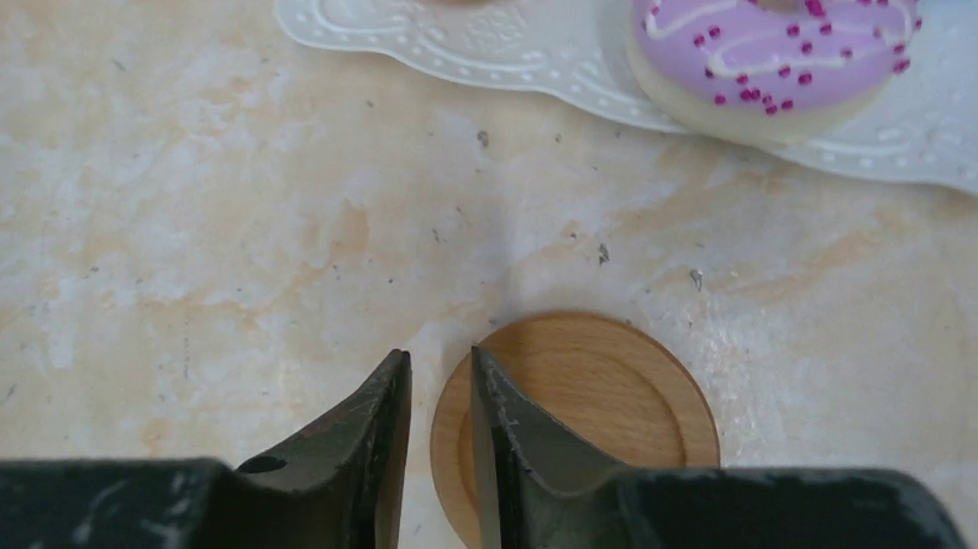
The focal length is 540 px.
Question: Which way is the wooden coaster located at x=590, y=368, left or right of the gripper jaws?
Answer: right

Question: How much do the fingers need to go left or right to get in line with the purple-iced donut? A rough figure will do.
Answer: 8 centimeters to the right

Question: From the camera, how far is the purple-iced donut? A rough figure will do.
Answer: roughly 12 centimeters

